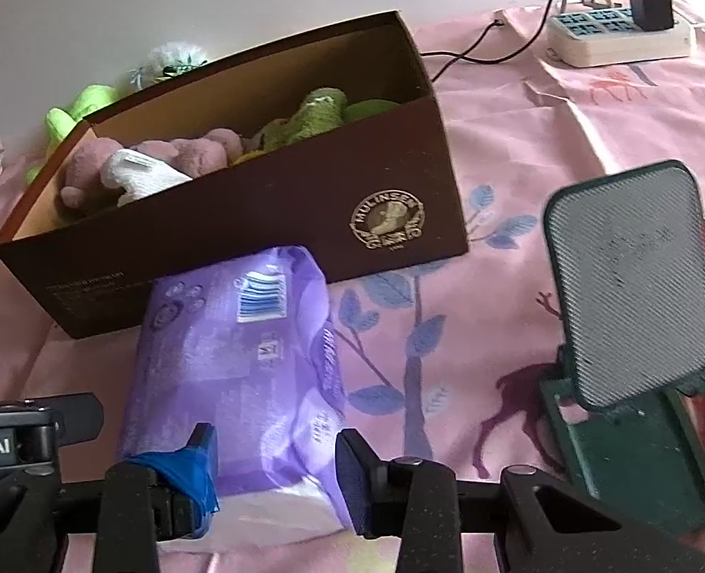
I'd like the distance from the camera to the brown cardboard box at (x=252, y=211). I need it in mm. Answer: 282 mm.
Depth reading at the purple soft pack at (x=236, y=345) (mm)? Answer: 239 mm.
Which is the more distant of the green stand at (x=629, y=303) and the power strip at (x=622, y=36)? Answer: The power strip.
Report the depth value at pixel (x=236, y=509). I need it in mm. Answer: 192 mm.
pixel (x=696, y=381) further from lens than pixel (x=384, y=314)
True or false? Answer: False.
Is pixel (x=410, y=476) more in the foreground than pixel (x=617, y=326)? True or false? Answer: True.
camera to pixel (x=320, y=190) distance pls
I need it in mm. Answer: 279 mm.
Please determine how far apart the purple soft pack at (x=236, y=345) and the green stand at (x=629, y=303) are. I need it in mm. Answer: 172 mm.
